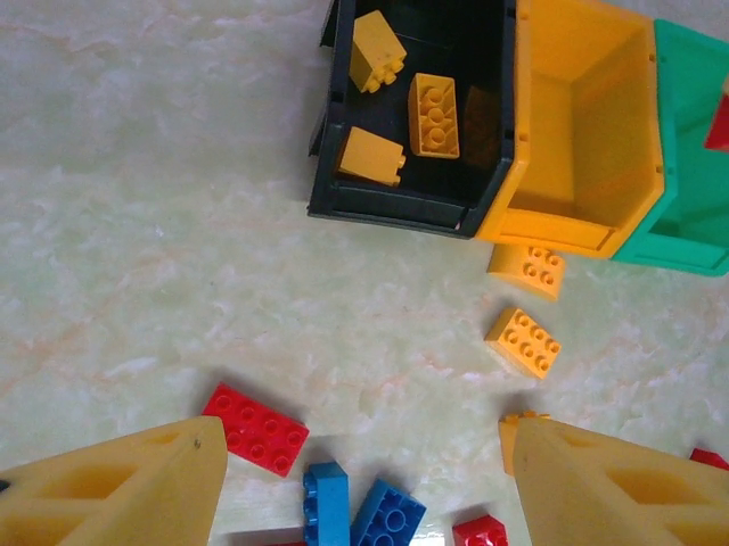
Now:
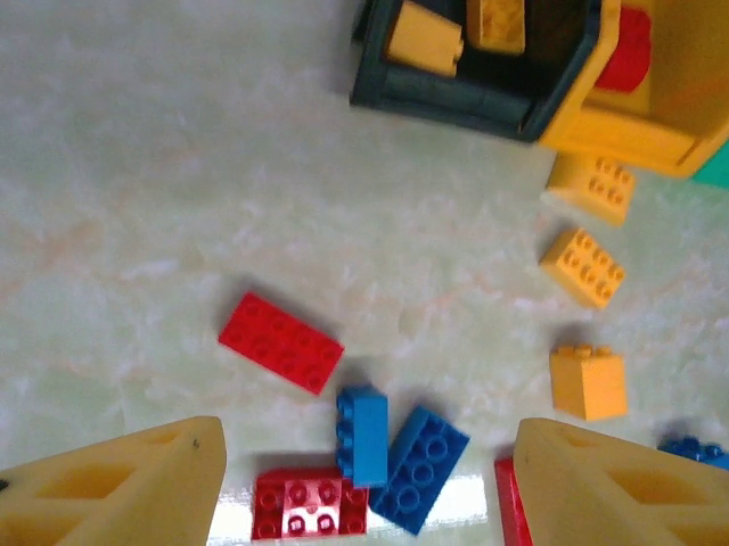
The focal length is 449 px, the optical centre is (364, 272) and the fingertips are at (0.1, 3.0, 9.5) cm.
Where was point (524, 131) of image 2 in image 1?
[462, 228]
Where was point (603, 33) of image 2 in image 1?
[517, 154]
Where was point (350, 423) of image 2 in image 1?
[314, 501]
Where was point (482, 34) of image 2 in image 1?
[421, 145]
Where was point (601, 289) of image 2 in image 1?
[539, 362]
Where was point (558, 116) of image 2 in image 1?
[489, 217]
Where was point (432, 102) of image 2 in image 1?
[379, 210]
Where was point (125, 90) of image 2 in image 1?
[109, 208]
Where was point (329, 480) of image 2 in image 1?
out of view
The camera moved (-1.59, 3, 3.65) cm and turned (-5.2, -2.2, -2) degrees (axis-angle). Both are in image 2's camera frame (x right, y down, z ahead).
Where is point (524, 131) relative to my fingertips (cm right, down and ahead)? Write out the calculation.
In image 1: (462, 228)
Lens distortion: small
Corrected for the turn = (462, 228) rotated by (5.2, 2.2, 2) degrees = (484, 190)
Parallax in y = 190 - 131 = 59 px
Pixels from centre = 190 - 272 = -82 px
Depth = (focal length * move down - pixels from centre * move ahead) / parallax = (449 * 3 - (-82) * 3.65) / 59 = (1347 - (-299.3)) / 59 = 1646.3 / 59 = 27.9 cm
Right of the camera: about 10.1 cm
Down from the camera: about -8.9 cm
Offset = (right, down, depth) - fingertips = (10.1, -8.9, 27.9) - (0.1, 3.0, 9.5) = (10.0, -11.9, 18.4) cm
Between the fingers? no
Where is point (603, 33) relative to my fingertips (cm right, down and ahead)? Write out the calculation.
In image 1: (517, 154)
Lens distortion: small
Corrected for the turn = (517, 154) rotated by (5.2, 2.2, 2) degrees = (546, 113)
Parallax in y = 113 - 33 = 80 px
Pixels from centre = 113 - 272 = -159 px
Depth = (focal length * move down - pixels from centre * move ahead) / parallax = (449 * 3 - (-159) * 3.65) / 80 = (1347 - (-580.35)) / 80 = 1927.35 / 80 = 24.1 cm
Right of the camera: about 13.0 cm
Down from the camera: about -13.0 cm
Offset = (right, down, depth) - fingertips = (13.0, -13.0, 24.1) - (0.1, 3.0, 9.5) = (12.9, -16.0, 14.6) cm
Between the fingers? no
